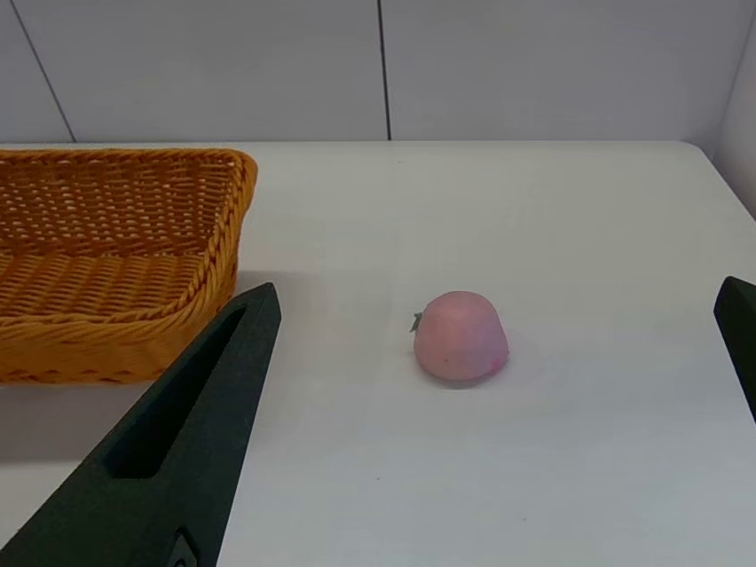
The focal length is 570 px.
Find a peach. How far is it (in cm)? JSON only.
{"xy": [460, 337], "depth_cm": 35.1}
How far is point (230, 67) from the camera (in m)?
0.65
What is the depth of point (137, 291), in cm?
44.4
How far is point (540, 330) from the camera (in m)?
0.42
